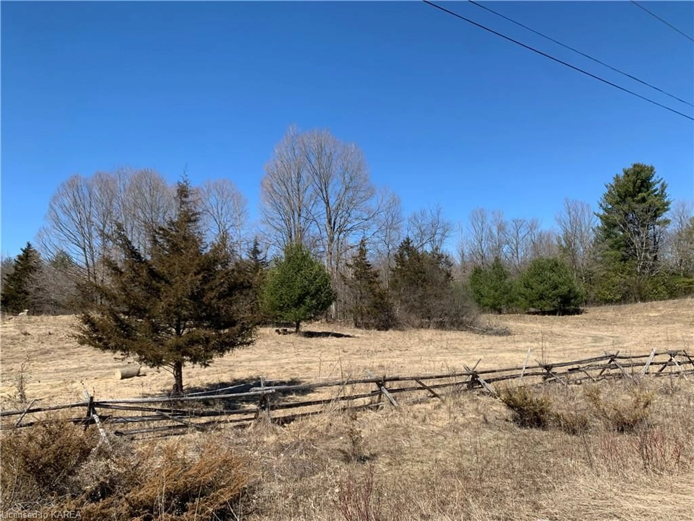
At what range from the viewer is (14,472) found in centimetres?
389

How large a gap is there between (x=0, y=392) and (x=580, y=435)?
42.5 ft

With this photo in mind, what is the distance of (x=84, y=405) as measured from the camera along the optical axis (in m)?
6.53

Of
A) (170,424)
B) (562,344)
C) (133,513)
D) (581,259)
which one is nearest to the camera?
(133,513)

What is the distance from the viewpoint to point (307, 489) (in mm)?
4859

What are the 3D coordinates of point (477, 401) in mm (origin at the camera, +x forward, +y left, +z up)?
(9172, -2843, -3067)

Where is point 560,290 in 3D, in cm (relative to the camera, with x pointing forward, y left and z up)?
(3541, -1795, -250)

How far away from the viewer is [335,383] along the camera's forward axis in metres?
8.38

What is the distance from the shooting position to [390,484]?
4984mm

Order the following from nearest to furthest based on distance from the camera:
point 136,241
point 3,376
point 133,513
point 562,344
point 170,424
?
1. point 133,513
2. point 170,424
3. point 3,376
4. point 562,344
5. point 136,241

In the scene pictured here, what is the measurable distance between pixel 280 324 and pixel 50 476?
23910 millimetres

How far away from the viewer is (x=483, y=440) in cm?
688

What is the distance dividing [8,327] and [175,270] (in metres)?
17.4

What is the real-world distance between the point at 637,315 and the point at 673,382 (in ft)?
82.0

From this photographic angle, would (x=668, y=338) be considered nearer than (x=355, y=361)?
No

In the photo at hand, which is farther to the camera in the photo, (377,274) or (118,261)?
(377,274)

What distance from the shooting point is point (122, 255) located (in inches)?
393

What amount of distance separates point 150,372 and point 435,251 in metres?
23.4

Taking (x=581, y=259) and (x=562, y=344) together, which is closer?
(x=562, y=344)

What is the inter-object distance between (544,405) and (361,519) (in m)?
5.00

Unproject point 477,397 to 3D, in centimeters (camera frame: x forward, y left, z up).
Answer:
(948, -293, -308)

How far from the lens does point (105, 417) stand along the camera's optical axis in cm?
656

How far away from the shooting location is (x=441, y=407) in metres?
8.77
